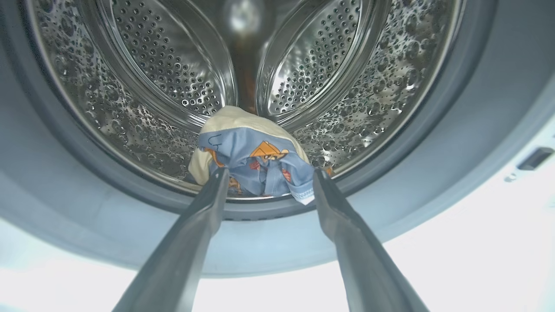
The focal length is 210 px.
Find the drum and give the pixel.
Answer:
[174, 65]

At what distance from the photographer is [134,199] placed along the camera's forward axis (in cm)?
21.5

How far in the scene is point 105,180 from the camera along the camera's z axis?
0.197 meters

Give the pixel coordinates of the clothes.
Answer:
(256, 151)

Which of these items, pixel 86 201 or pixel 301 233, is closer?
pixel 86 201

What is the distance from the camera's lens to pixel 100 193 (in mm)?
185

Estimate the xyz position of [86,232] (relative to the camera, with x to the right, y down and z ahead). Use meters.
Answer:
(-0.143, 0.061, 0.155)

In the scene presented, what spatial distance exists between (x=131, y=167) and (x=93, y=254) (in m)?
0.099

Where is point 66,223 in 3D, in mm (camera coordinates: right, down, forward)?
(-146, 51, 141)

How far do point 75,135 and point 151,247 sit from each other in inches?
4.83

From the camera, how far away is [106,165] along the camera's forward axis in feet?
0.685

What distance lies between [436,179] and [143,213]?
0.878 feet

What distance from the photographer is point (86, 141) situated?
0.195 metres

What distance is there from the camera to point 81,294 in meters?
0.197

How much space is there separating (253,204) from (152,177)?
0.124 metres

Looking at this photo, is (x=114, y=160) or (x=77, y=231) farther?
(x=114, y=160)

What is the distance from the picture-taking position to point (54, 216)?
13.5cm

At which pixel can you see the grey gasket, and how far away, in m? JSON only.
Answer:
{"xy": [65, 195], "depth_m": 0.149}

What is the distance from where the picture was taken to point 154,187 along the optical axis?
0.244 metres
